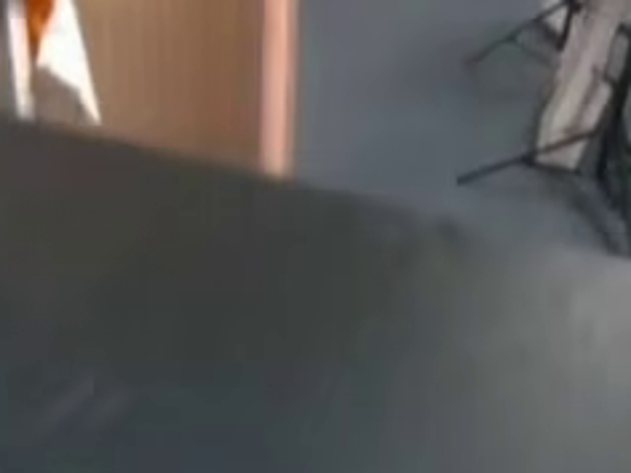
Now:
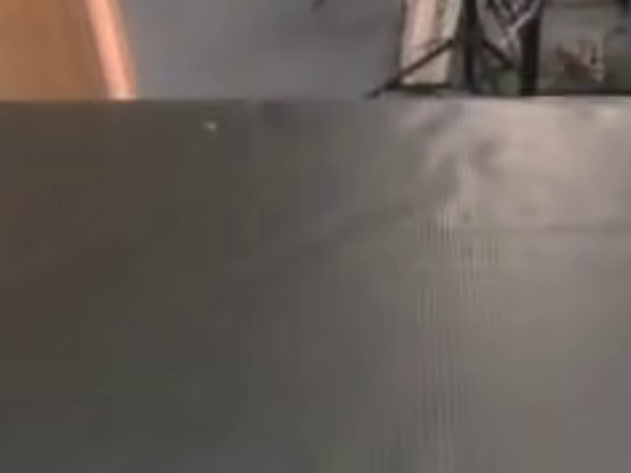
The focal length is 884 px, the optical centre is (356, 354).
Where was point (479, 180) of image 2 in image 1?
[610, 342]
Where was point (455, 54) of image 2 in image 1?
[592, 144]
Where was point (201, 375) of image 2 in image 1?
[352, 467]
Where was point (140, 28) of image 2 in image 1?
[299, 46]
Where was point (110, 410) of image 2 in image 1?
out of view
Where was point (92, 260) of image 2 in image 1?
[274, 337]
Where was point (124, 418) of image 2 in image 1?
out of view
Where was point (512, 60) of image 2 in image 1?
out of view
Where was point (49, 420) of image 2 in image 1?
out of view
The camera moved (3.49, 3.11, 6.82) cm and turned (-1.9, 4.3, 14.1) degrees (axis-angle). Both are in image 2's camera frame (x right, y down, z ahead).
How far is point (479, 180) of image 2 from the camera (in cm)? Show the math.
Same point in image 1: (610, 342)
Lens distortion: small
Without the rotation = (610, 342) rotated by (1.9, -4.3, -14.1) degrees = (527, 261)
Shift in y = 261 - 180 = 81 px
Pixels from centre = 261 - 354 = -93 px
Depth = (focal length · move down - pixels from centre · move ahead) / shift = (884 · 3.11 - (-93) · 6.82) / 81 = (2749.24 - (-634.26)) / 81 = 3383.5 / 81 = 41.8 cm
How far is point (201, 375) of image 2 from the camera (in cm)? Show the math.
Same point in image 1: (352, 467)
Lens distortion: small
Without the rotation = (352, 467) rotated by (1.9, -4.3, -14.1) degrees = (310, 443)
Shift in x = 310 - 201 = 109 px
Pixels from centre = 310 - 356 = -46 px
Depth = (focal length · move right - pixels from centre · move ahead) / shift = (884 · 3.49 - (-46) · 6.82) / 109 = (3085.16 - (-313.72)) / 109 = 3398.88 / 109 = 31.2 cm
